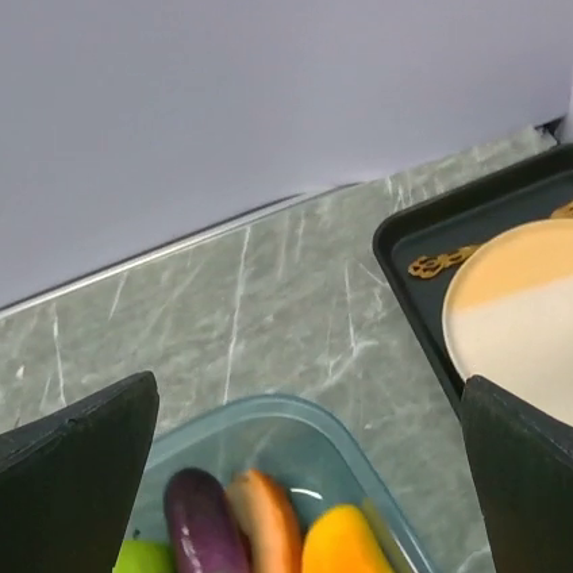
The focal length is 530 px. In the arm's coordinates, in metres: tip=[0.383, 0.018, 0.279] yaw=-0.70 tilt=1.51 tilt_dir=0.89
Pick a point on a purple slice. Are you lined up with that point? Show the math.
Purple slice: pixel (206, 546)
Spot straight below the gripper: (409, 547)
Gap right in the picture: about -0.131 m
Gap up in the picture: about 0.008 m
Picture right, in the arm's axes = (cos(yaw), sin(yaw)) = (cos(-0.70), sin(-0.70)) = (0.765, -0.644)
Picture up, in the arm's axes = (-sin(yaw), cos(yaw)) = (0.644, 0.765)
Move = gap right * picture right + gap up * picture up = -0.131 * (0.765, -0.644) + 0.008 * (0.644, 0.765) = (-0.095, 0.090) m
Goal = tip + move = (0.383, 0.018) + (-0.095, 0.090) = (0.288, 0.108) m
Distance to move = sqrt((-0.095)^2 + 0.090^2) = 0.131 m
Lined up (within 0.02 m)? 0.131 >= 0.02, so no
